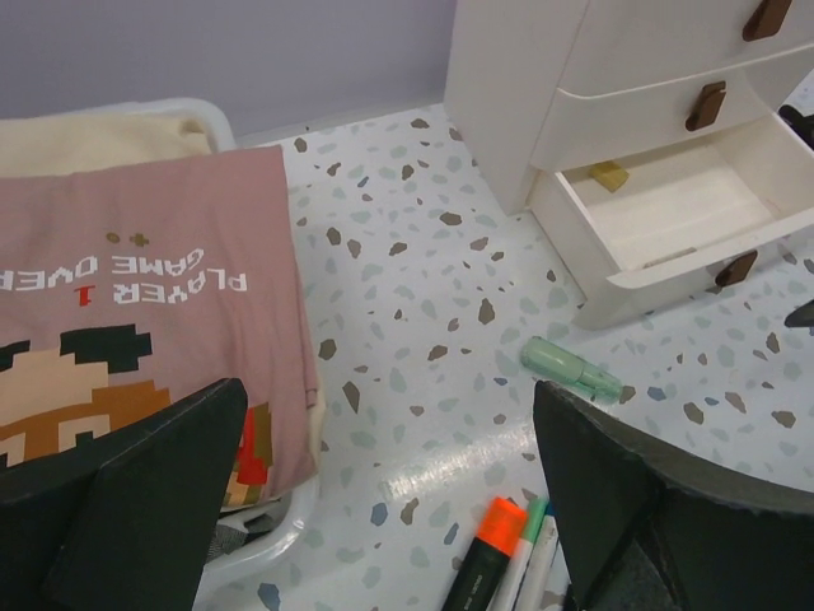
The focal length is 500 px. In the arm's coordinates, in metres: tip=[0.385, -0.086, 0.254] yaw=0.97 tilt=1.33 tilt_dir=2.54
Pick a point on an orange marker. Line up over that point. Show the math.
Orange marker: at (492, 546)
Going straight down, the gripper lands at: (389, 498)
Gap right in the picture ≈ 0.072 m
Gap up in the picture ≈ -0.032 m
Picture right, in the arm's axes = (cos(yaw), sin(yaw)) = (cos(0.97), sin(0.97)) = (0.565, 0.825)
Picture up, in the arm's axes = (-sin(yaw), cos(yaw)) = (-0.825, 0.565)
Move = gap right × picture right + gap up × picture up = 0.072 × (0.565, 0.825) + (-0.032) × (-0.825, 0.565) = (0.067, 0.041) m
Goal = tip + move = (0.385, -0.086) + (0.067, 0.041) = (0.452, -0.045) m
Distance to move = √(0.067² + 0.041²) = 0.079 m
Lined up to begin with (within 0.02 m)? 0.079 ≥ 0.02, so no
